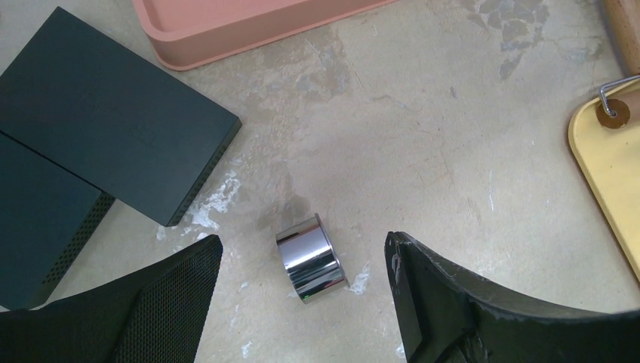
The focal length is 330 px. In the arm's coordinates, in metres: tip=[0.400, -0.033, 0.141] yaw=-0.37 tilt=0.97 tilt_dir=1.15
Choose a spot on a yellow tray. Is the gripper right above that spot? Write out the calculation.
Yellow tray: at (605, 147)
Going straight down, the gripper lands at: (303, 233)
Offset right in the picture ≈ 0.296 m
Offset up in the picture ≈ 0.084 m
Picture right, in the arm's axes = (cos(yaw), sin(yaw)) = (cos(-0.37), sin(-0.37)) = (0.932, -0.362)
Picture up, in the arm's axes = (-sin(yaw), cos(yaw)) = (0.362, 0.932)
Move = offset right * picture right + offset up * picture up = 0.296 * (0.932, -0.362) + 0.084 * (0.362, 0.932) = (0.306, -0.029) m
New position = tip + move = (0.400, -0.033) + (0.306, -0.029) = (0.706, -0.062) m
Length of the move = sqrt(0.306^2 + (-0.029)^2) = 0.307 m
Lined up (within 0.02 m)? 0.307 >= 0.02, so no
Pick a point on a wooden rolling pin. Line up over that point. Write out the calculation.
Wooden rolling pin: at (625, 110)
Going straight down, the gripper lands at: (303, 233)
Offset right in the picture ≈ 0.304 m
Offset up in the picture ≈ 0.117 m
Picture right, in the arm's axes = (cos(yaw), sin(yaw)) = (cos(-0.37), sin(-0.37)) = (0.932, -0.362)
Picture up, in the arm's axes = (-sin(yaw), cos(yaw)) = (0.362, 0.932)
Move = offset right * picture right + offset up * picture up = 0.304 * (0.932, -0.362) + 0.117 * (0.362, 0.932) = (0.326, -0.001) m
New position = tip + move = (0.400, -0.033) + (0.326, -0.001) = (0.726, -0.034) m
Length of the move = sqrt(0.326^2 + (-0.001)^2) = 0.326 m
Lined up already (within 0.02 m)? 0.326 >= 0.02, so no
